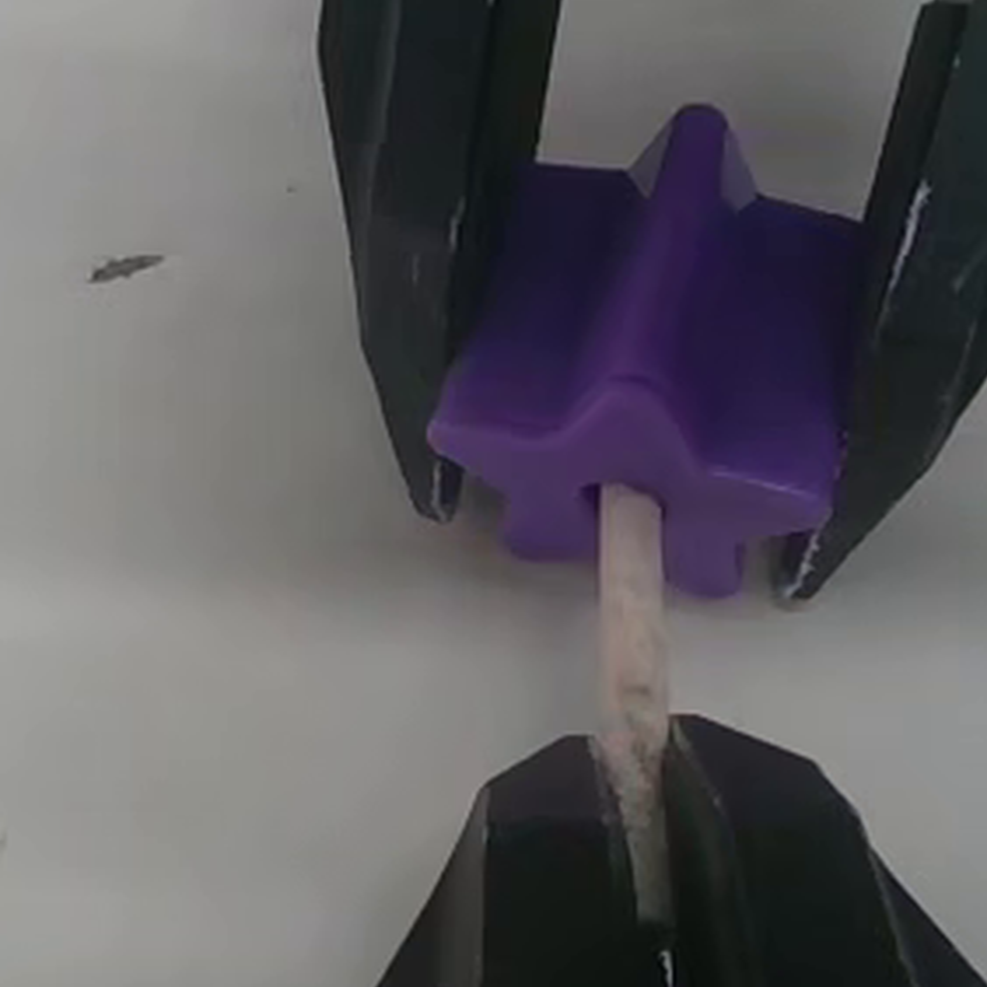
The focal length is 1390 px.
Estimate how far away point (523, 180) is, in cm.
11.6
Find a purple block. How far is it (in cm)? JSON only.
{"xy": [670, 348], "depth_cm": 10.5}
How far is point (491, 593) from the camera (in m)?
0.126
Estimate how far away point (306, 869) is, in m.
0.116
